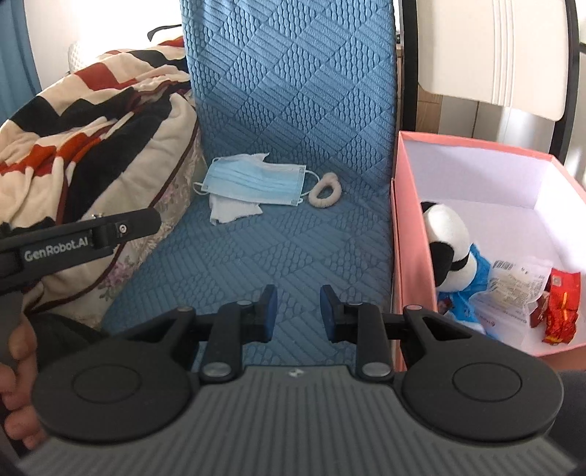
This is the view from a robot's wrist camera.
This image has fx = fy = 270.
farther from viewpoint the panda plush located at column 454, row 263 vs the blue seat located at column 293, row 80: blue seat
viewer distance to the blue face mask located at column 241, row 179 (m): 0.473
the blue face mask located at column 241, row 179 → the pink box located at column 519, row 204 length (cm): 52.3
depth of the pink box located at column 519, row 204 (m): 0.380
